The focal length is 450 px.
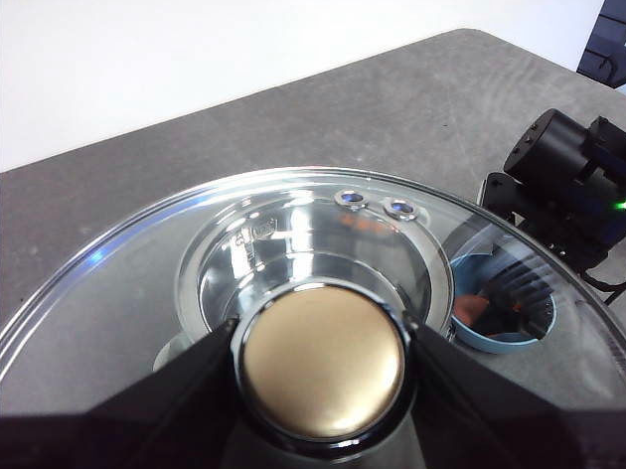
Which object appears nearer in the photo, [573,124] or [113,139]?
[573,124]

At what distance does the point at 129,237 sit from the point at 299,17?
30.90 inches

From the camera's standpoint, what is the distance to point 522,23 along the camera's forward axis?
124.8cm

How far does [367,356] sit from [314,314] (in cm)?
1.6

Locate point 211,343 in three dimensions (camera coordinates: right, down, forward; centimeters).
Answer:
(-2.5, 2.6, 11.0)

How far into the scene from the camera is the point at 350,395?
0.316ft

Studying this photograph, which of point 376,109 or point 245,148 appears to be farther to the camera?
point 376,109

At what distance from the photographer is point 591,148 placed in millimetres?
330

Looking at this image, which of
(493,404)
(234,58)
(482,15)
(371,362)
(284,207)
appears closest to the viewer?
(493,404)

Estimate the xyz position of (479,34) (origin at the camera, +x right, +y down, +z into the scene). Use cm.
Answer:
(39.5, -47.6, 107.2)

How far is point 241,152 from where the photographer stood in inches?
29.71

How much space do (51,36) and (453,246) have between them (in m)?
0.678

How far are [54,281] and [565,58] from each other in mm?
1747

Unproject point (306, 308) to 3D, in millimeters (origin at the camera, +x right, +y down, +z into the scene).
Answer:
(-2, 18, 111)

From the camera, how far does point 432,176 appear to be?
2.298 ft

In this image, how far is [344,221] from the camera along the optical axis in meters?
0.196

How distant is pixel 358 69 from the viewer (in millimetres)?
962

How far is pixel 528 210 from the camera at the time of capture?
37.1cm

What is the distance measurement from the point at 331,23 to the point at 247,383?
0.918m

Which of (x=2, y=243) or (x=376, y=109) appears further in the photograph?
(x=376, y=109)

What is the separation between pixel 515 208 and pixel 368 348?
316mm

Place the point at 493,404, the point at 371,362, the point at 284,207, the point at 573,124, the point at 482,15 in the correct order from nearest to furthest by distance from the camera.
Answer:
1. the point at 493,404
2. the point at 371,362
3. the point at 284,207
4. the point at 573,124
5. the point at 482,15

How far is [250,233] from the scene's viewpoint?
0.192 m
